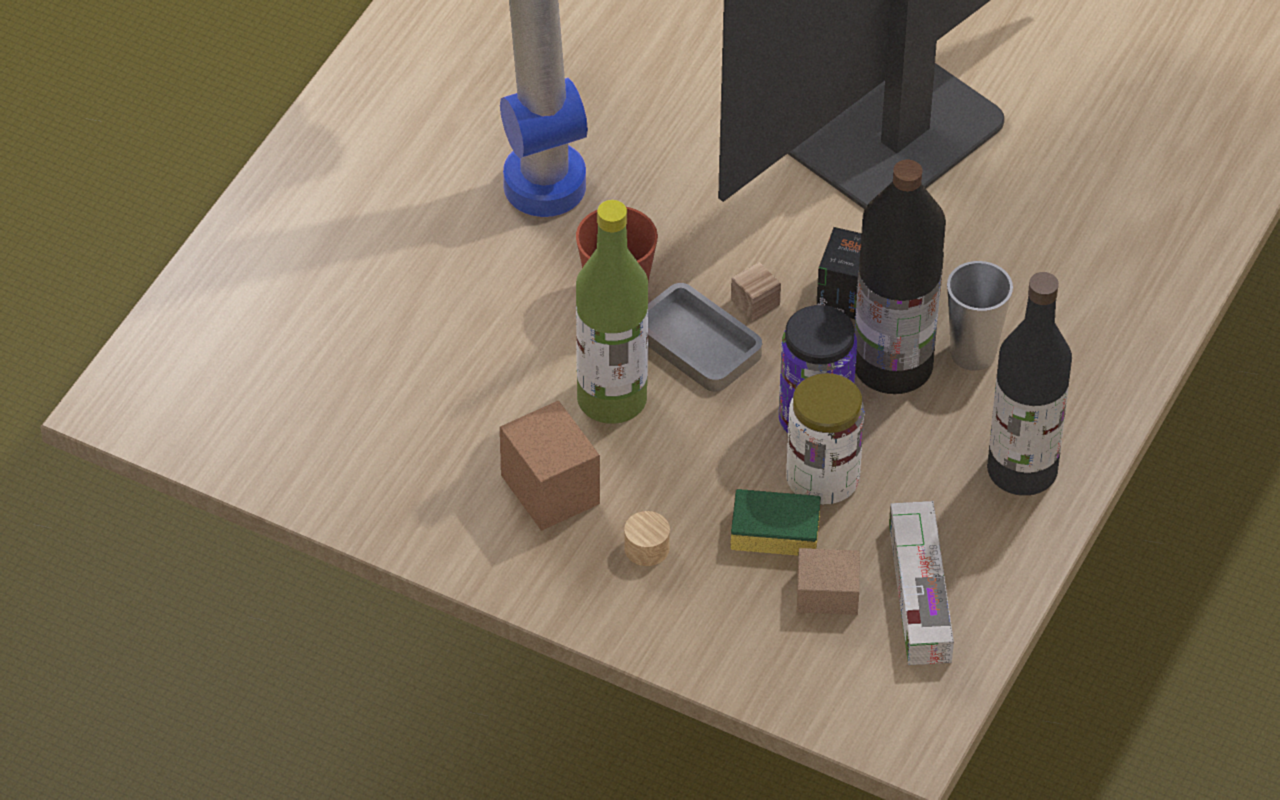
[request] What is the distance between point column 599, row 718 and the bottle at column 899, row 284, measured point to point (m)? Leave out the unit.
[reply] 0.98
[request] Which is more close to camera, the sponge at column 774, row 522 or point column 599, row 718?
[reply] sponge at column 774, row 522
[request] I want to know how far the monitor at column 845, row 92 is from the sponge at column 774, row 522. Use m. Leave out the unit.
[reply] 0.54
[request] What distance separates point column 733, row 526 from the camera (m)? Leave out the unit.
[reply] 4.63
